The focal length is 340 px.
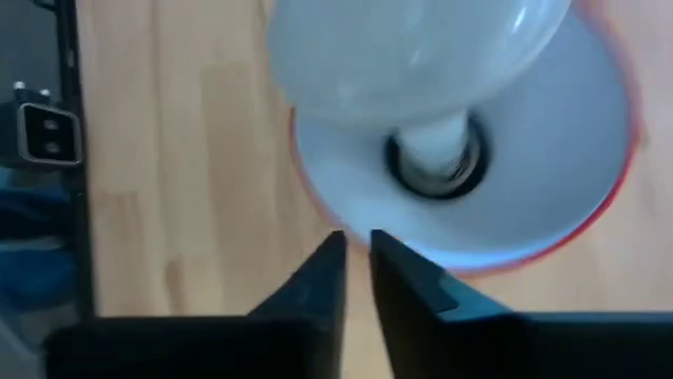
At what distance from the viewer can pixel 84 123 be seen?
11.52 inches

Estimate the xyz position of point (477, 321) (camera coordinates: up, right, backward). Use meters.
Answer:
(-0.017, 0.019, -0.045)

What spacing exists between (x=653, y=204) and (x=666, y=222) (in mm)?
14

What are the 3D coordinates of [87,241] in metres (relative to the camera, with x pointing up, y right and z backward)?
(-0.044, -0.210, -0.286)

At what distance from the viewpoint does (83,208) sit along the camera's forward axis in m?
0.287

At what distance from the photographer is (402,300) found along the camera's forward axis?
2.89 inches

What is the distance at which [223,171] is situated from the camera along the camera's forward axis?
276 mm

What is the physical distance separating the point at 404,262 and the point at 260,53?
9.74 inches

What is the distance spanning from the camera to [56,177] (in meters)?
0.274

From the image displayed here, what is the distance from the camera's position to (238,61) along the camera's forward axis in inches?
11.01

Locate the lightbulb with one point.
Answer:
(422,63)

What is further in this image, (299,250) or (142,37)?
(142,37)

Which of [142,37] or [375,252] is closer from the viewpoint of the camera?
[375,252]

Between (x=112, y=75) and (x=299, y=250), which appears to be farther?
(x=112, y=75)

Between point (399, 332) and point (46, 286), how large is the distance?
1.093 feet

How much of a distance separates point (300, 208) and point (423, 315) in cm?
21.0

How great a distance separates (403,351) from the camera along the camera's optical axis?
7.4cm

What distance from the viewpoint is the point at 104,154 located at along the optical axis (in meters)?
0.289
